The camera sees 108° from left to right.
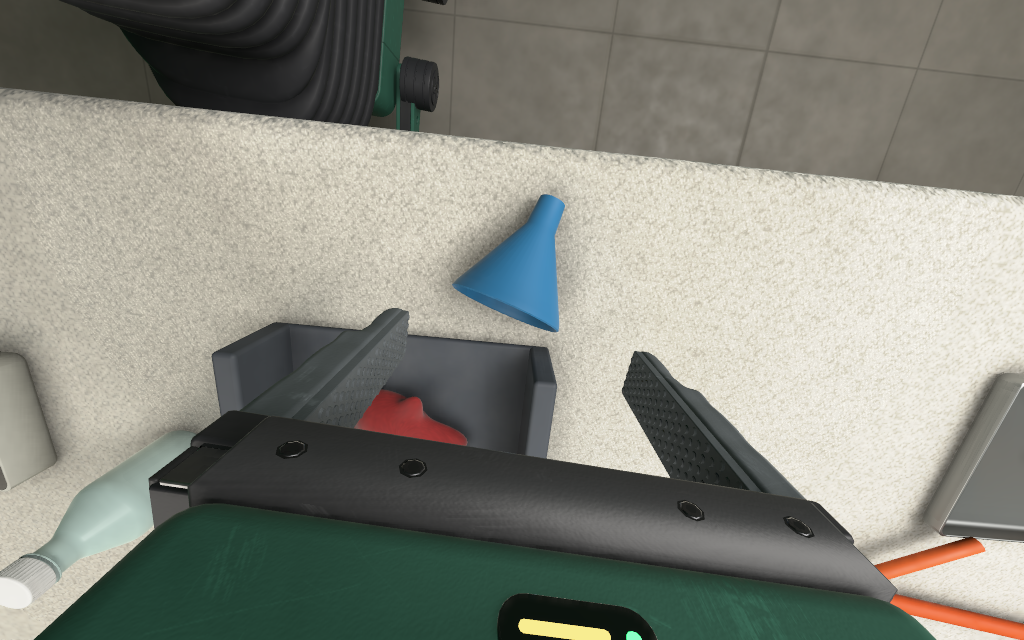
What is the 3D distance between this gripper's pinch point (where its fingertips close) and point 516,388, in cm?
21.1

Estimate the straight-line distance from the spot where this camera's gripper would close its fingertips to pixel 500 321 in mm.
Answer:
192

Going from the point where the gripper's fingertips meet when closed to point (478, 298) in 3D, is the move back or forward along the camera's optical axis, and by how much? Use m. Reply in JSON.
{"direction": "forward", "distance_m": 0.174}

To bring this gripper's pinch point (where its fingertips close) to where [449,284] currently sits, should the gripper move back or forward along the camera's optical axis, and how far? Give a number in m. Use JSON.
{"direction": "forward", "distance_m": 0.179}

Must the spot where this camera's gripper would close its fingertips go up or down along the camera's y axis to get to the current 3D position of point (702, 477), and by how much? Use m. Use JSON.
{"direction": "down", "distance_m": 0.032}

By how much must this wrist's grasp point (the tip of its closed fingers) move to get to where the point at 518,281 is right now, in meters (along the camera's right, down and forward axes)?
(0.001, -0.046, 0.098)

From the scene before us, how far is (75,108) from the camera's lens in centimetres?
32.1

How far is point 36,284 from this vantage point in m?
0.366

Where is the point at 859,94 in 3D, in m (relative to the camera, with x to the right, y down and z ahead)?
(0.917, -0.595, 0.982)

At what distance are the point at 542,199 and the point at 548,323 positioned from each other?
111 millimetres

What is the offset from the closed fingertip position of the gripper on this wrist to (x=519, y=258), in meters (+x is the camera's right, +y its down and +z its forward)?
(0.002, -0.065, 0.108)

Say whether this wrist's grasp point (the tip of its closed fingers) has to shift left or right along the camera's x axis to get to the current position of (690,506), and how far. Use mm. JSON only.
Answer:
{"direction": "right", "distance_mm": 29}

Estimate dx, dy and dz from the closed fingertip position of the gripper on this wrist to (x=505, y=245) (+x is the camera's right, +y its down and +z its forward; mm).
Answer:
(-9, -78, 121)

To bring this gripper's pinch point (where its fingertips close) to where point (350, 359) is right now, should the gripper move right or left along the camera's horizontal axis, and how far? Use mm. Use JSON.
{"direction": "left", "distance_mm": 56}

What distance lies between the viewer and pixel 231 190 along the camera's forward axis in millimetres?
339

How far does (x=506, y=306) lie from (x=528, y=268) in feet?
0.273

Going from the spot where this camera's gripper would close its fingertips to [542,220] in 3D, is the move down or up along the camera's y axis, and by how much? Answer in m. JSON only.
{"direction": "up", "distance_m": 0.101}

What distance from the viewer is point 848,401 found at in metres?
0.401

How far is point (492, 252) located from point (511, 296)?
0.173 ft

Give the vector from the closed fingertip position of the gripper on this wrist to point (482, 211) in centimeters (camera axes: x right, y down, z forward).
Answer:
(-3.1, -11.7, 15.9)
